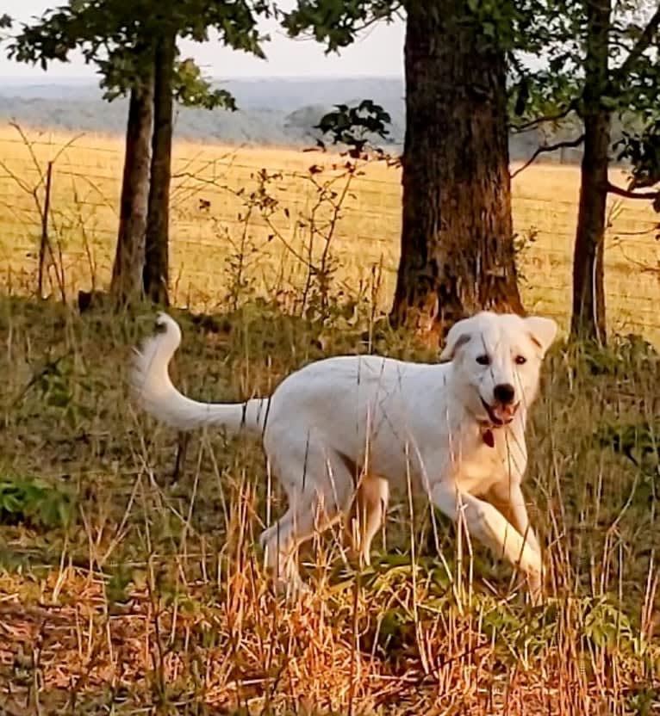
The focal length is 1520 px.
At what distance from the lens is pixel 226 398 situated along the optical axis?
24.6 feet

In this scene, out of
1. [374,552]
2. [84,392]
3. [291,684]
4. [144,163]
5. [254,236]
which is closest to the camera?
[291,684]

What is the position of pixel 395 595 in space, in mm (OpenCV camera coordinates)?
(188, 680, 4328)

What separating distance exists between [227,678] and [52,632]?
0.62 m

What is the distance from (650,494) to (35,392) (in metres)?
3.01

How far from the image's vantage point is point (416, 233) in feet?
32.1

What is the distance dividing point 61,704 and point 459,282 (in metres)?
6.27

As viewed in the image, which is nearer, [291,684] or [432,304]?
[291,684]

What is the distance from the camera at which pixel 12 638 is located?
4191 millimetres

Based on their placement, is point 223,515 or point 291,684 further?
point 223,515

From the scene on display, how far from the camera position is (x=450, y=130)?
9664 mm

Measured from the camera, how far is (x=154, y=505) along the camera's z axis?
5.65 m

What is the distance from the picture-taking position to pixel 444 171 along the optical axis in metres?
9.70

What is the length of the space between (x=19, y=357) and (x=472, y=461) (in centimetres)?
369

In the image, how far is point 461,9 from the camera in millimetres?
9156

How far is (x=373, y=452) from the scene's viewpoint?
5.27 m

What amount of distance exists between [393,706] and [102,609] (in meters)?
1.01

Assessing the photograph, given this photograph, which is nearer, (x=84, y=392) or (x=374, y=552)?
(x=374, y=552)

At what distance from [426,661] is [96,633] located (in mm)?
918

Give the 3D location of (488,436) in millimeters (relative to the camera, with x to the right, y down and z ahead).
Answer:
(530, 263, 5059)

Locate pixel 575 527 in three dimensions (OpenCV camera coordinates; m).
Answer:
(0.90, 0.62, 5.54)

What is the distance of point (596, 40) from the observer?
9836 millimetres

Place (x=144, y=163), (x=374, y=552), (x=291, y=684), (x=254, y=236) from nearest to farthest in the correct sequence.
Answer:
(x=291, y=684) < (x=374, y=552) < (x=144, y=163) < (x=254, y=236)
